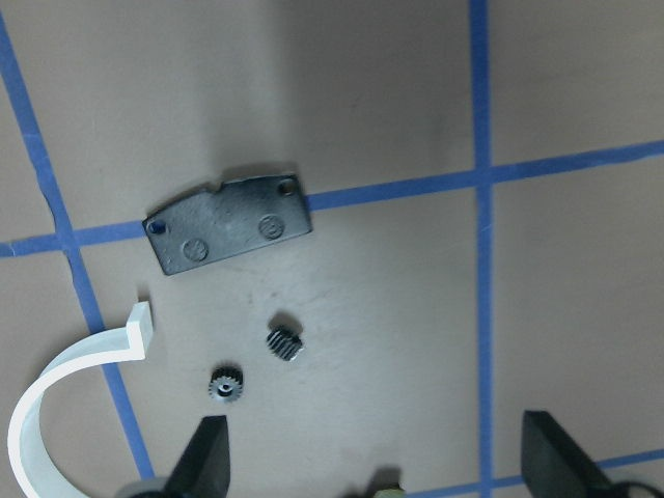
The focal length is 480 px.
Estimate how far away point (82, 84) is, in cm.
25.5
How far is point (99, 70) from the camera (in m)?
0.25
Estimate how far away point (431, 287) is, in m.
0.31
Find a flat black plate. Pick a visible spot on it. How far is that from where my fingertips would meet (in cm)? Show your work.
Where the fingertips would meet: pixel (372, 423), depth ~ 16.0 cm
Flat black plate: pixel (228, 223), depth ~ 27.3 cm
Ahead = object depth - fingertip depth = 27.3 - 16.0 = 11.3 cm
Right of the fingertips ~ -7.3 cm
Down from the fingertips ~ -7.2 cm
Straight-line distance = sqrt(ahead**2 + right**2 + down**2) = sqrt(11.3**2 + (-7.3)**2 + (-7.2)**2) = 15.3 cm
